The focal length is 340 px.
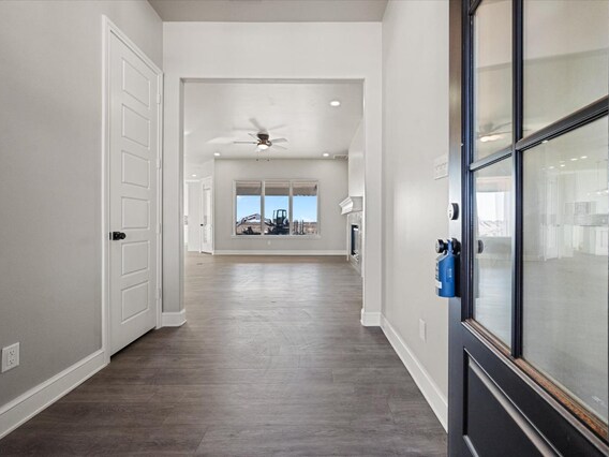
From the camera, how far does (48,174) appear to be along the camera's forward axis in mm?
2002

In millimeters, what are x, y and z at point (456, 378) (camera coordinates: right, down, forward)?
(490, 482, 1091)

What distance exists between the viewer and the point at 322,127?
6.98 meters

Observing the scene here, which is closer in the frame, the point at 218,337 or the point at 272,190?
the point at 218,337

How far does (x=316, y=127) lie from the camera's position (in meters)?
6.98

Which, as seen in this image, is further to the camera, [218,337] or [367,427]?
[218,337]

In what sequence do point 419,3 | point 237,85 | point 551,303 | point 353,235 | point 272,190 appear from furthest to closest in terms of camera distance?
point 272,190 > point 353,235 > point 237,85 > point 419,3 > point 551,303

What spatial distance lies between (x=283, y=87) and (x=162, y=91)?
6.44ft

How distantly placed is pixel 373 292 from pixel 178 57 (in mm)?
2997

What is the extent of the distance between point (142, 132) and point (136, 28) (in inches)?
33.8

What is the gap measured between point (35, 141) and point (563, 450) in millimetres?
2477

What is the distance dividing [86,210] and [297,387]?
1779mm

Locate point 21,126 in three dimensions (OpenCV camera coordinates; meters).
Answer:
(-1.45, -0.53, 1.83)

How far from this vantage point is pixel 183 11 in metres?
3.23

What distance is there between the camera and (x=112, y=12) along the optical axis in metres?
2.61

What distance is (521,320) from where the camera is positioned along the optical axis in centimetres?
78

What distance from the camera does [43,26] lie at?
6.48 ft

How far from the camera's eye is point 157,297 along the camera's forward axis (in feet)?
10.8

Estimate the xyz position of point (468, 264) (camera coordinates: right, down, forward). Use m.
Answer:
(0.49, 0.11, 1.02)

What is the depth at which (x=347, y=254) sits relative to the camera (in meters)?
9.36

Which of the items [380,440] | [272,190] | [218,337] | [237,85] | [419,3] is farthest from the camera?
[272,190]

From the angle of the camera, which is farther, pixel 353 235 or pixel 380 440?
pixel 353 235

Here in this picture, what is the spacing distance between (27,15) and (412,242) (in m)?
2.54
